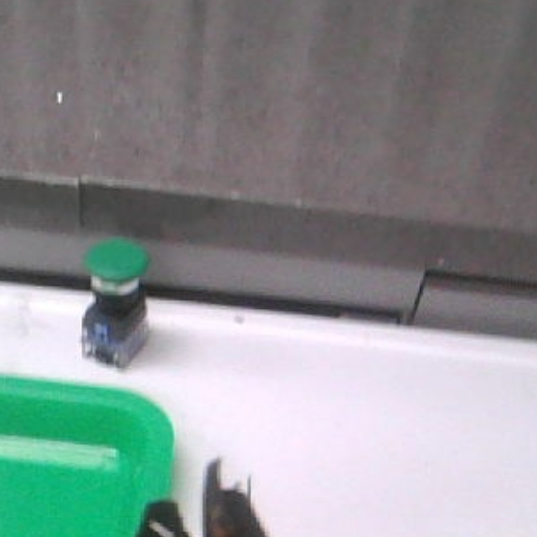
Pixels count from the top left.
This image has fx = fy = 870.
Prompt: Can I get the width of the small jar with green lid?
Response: I'd estimate 3.2 cm.

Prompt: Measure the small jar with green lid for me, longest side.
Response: Best guess, 7.9 cm.

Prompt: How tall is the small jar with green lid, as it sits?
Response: It stands 7.3 cm high.

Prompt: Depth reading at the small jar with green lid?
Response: Around 53.0 cm.

